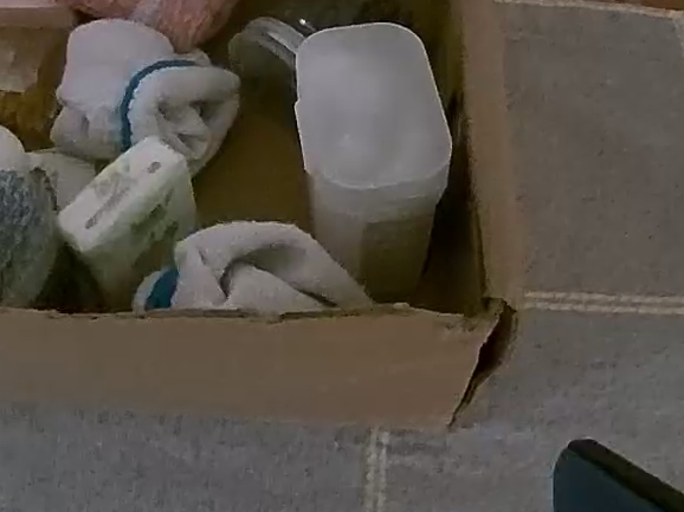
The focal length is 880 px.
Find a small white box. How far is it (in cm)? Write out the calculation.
Position in the image: (127, 203)
Opposite edges: (84, 268), (186, 160)
Size in pixels = √((186 − 84)² + (268 − 160)²) = 149 px
True size ≈ 4.8 cm
Distance = focal length × true size ÷ size in pixels = 880 × 4.8 ÷ 149 = 28.3 cm
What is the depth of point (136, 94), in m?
0.306
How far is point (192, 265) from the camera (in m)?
0.257
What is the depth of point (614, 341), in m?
0.313
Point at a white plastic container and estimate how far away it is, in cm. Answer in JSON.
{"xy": [372, 138], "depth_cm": 26.6}
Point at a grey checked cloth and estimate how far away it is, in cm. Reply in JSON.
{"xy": [636, 186], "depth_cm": 34.5}
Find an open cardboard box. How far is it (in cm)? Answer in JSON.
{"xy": [91, 351], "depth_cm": 24.4}
